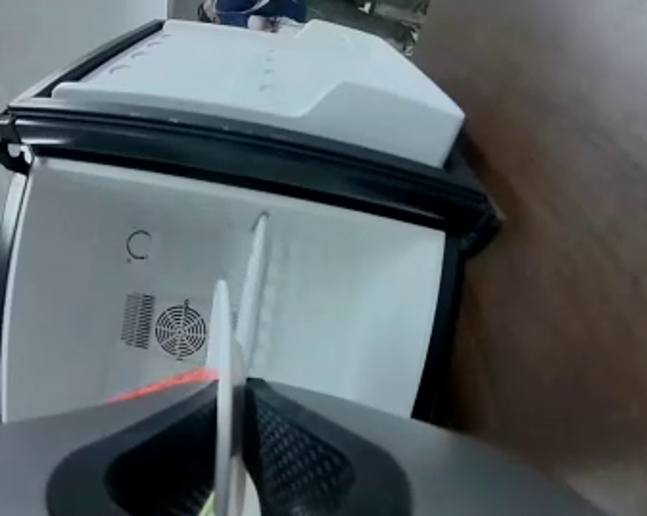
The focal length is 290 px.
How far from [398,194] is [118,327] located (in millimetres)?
441

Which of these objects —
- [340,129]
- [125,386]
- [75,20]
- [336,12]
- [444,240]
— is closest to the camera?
[340,129]

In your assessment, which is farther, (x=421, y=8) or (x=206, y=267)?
(x=421, y=8)

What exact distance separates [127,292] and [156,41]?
15.91 inches

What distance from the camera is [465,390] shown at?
0.287 metres

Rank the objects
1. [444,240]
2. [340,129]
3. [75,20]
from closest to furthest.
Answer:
[340,129], [444,240], [75,20]

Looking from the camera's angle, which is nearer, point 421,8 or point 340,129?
point 340,129

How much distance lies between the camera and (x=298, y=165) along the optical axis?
0.218 metres

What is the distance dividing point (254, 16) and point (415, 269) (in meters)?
1.852

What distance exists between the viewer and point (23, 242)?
182mm

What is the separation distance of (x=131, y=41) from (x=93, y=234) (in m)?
0.295

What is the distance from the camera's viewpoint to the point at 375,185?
0.237 m

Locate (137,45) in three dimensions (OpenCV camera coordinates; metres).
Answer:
(-0.252, -0.316, 0.300)

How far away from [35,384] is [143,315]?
0.195m

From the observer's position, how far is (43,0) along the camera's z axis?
4.544 ft

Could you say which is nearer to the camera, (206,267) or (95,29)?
(206,267)

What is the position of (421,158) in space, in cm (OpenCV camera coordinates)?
(9.0, -8.8, 25.8)

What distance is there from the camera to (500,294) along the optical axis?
0.278m

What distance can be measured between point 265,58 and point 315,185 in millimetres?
244

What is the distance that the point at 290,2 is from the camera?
133.5cm

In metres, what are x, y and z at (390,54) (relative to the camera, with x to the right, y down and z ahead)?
(0.108, -0.281, 0.367)

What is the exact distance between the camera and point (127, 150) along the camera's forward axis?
0.187 m

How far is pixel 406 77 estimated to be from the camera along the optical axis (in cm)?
30.2
